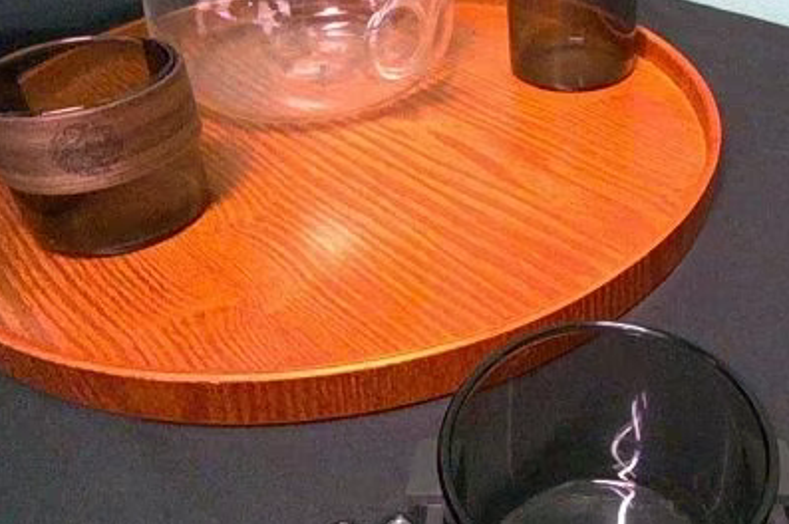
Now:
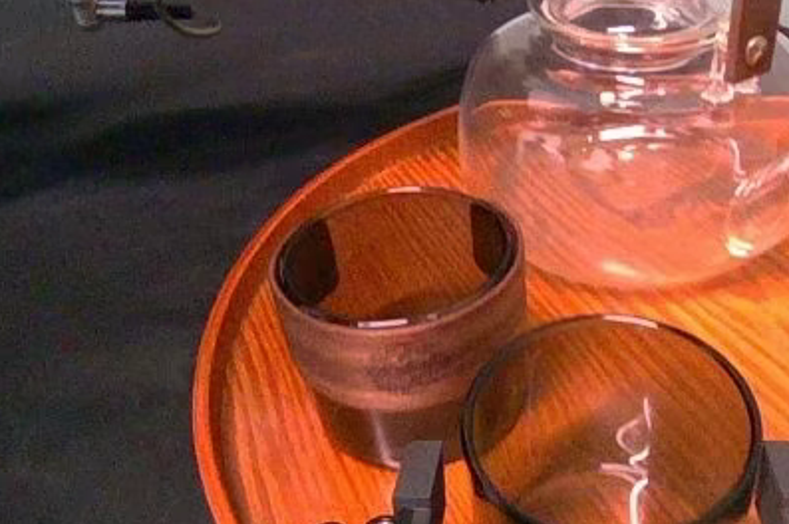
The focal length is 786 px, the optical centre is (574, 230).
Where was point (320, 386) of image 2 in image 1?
[16, 181]
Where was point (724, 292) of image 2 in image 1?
[387, 118]
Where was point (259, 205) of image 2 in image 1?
out of view
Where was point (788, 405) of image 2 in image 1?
[427, 177]
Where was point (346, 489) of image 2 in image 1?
[59, 270]
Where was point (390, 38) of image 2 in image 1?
out of view
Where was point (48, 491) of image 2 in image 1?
out of view
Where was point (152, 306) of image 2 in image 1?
out of view
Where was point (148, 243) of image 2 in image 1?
out of view
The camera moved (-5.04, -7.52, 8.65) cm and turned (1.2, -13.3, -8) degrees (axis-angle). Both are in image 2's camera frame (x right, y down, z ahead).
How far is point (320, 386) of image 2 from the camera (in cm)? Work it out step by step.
In image 1: (16, 181)
Lens distortion: small
Corrected for the turn = (16, 181) rotated by (-1.2, 13.3, 8) degrees = (265, 146)
Shift in y = 146 − 386 = -240 px
Pixels from centre = 146 − 230 = -84 px
Depth = (focal length × move down − pixels from centre × move ahead) ÷ shift = (786 × (-7.52) − (-84) × 8.65) ÷ (-240) = (-5910.72 − (-726.6)) ÷ (-240) = -5184.12 ÷ (-240) = 21.6 cm
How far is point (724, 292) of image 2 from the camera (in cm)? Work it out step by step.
In image 1: (387, 118)
Lens distortion: small
Corrected for the turn = (387, 118) rotated by (-1.2, 13.3, 8) degrees = (588, 126)
Shift in y = 126 − 292 = -166 px
Pixels from centre = 126 − 230 = -104 px
Depth = (focal length × move down − pixels from centre × move ahead) ÷ shift = (786 × (-7.52) − (-104) × 8.65) ÷ (-166) = (-5910.72 − (-899.6)) ÷ (-166) = -5011.12 ÷ (-166) = 30.2 cm
